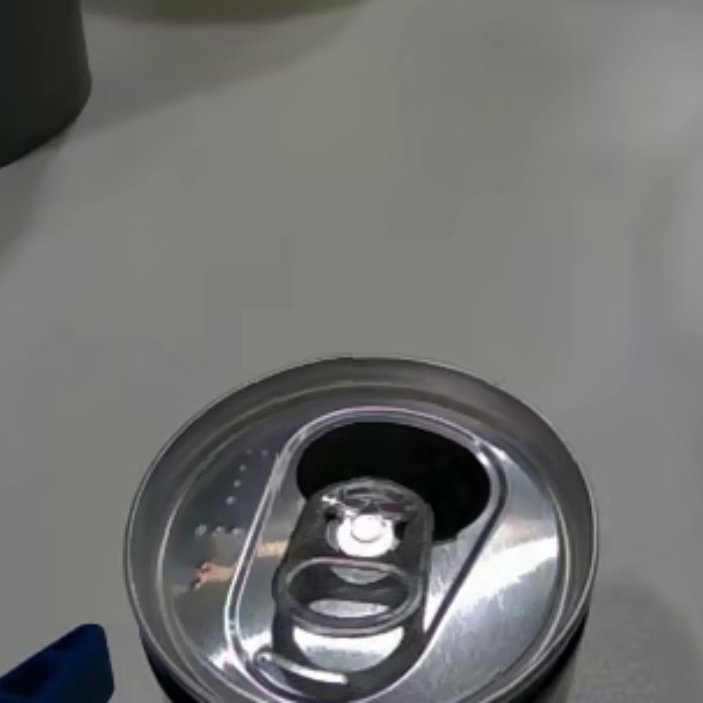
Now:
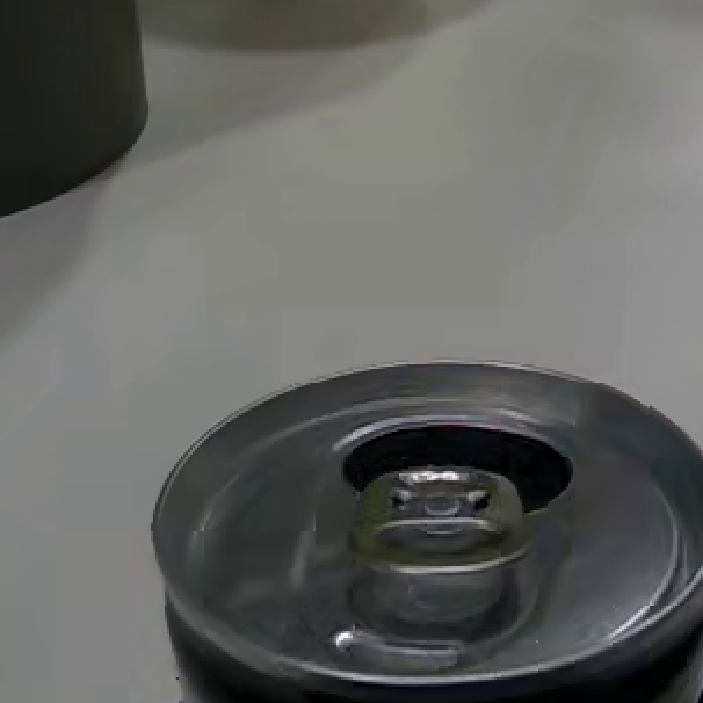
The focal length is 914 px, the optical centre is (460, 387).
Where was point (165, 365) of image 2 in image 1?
[115, 322]
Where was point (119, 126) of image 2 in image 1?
[63, 98]
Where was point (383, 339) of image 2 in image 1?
[317, 295]
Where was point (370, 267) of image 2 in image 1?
[304, 229]
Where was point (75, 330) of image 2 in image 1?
[29, 291]
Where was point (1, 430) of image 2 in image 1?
out of view
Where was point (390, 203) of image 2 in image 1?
[324, 168]
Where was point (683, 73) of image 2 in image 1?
[601, 42]
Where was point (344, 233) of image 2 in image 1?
[280, 197]
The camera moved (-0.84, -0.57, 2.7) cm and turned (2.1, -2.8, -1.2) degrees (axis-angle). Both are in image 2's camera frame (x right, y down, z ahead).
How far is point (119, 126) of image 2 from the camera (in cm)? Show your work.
Match in image 1: (63, 98)
Lens distortion: small
Without the rotation = (63, 98) rotated by (-2.1, 2.8, 1.2) degrees = (125, 132)
Parallax in x = 125 - 119 = 6 px, too small to triangulate
Depth: about 34.0 cm
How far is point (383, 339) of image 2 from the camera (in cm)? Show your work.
Match in image 1: (317, 295)
Lens distortion: small
Without the rotation = (317, 295) rotated by (-2.1, 2.8, 1.2) degrees = (364, 327)
Parallax in x = 364 - 383 = -19 px
Pixels from centre = 364 - 460 = -96 px
Depth = (focal length * move right - pixels from centre * move ahead) / parallax = (914 * (-0.84) - (-96) * 2.7) / (-19) = (-767.76 - (-259.2)) / (-19) = -508.56 / (-19) = 26.8 cm
